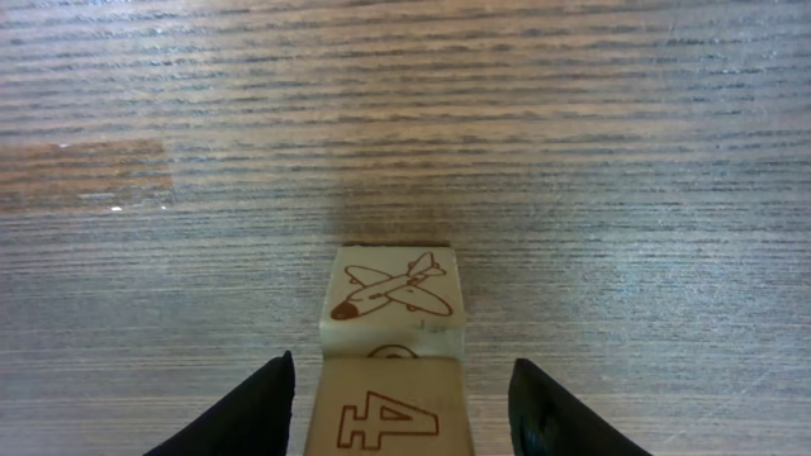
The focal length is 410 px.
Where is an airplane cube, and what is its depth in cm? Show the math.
Location: (393, 317)
Edge pixels: (326, 301), (462, 304)
Apparent size = √((462 - 326)² + (304 - 301)²) = 136 px
Physical size ≈ 2.9 cm
Distance = focal length × physical size / apparent size = 410 × 2.9 / 136 = 8.7 cm
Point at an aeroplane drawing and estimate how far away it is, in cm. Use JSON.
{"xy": [387, 289], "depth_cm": 9.2}
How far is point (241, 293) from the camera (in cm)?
11.8
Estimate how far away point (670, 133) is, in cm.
9.2
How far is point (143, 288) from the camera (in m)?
0.118
